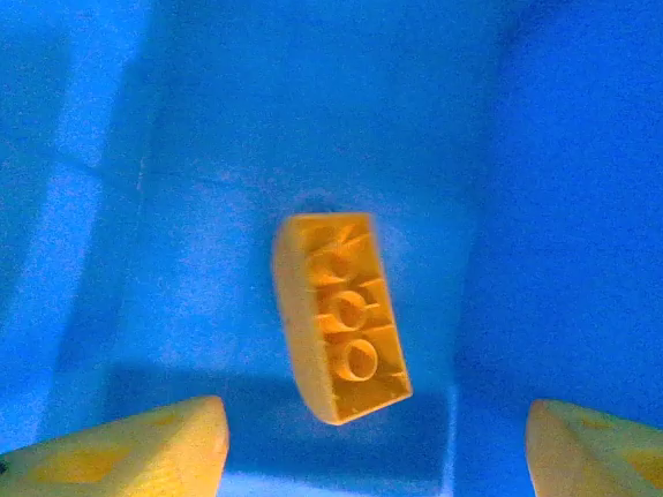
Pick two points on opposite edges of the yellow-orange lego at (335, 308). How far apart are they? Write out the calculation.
Actual span ≈ 6.0 cm
Edges: (313, 214), (361, 416)
Span in pixels = sqrt((361 - 313)^2 + (416 - 214)^2) = 208 px
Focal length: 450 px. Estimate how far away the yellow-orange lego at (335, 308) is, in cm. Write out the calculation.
Distance = focal length * actual span / span in pixels = 450 * 6.0 / 208 = 13.0 cm
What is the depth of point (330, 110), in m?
0.165
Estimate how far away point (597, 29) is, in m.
0.135
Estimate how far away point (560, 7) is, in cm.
15.3
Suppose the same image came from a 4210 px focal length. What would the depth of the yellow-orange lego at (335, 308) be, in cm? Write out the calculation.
Distance = focal length * actual span / span in pixels = 4210 * 6.0 / 208 = 121.4 cm
